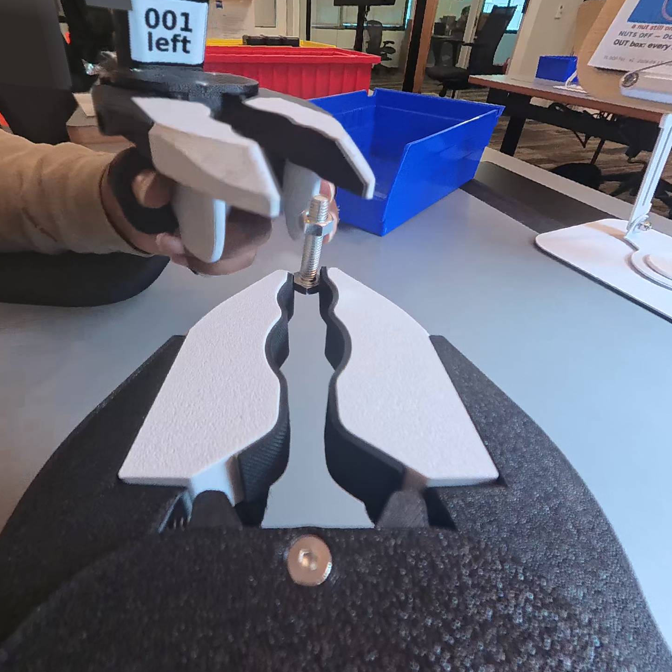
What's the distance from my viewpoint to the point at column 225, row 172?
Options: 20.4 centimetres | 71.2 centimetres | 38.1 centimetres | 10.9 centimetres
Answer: 10.9 centimetres
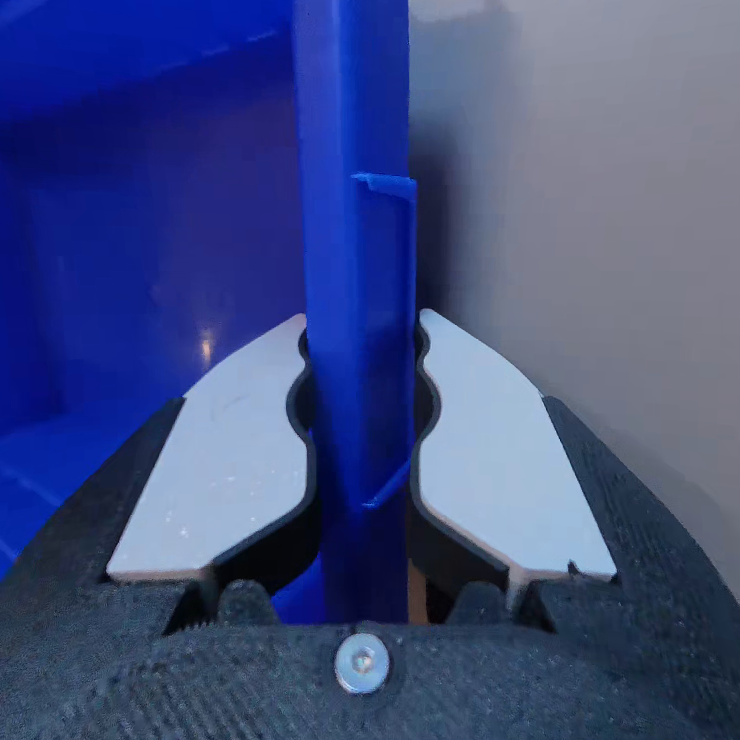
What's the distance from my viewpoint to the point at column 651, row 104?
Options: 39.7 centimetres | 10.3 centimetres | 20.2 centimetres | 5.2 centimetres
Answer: 10.3 centimetres
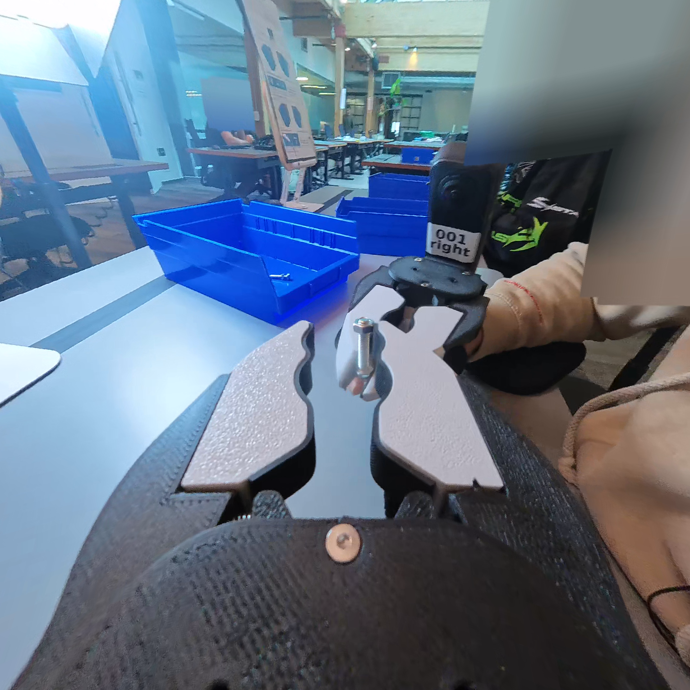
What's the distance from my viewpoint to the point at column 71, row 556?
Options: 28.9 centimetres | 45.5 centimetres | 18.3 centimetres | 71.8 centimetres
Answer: 18.3 centimetres
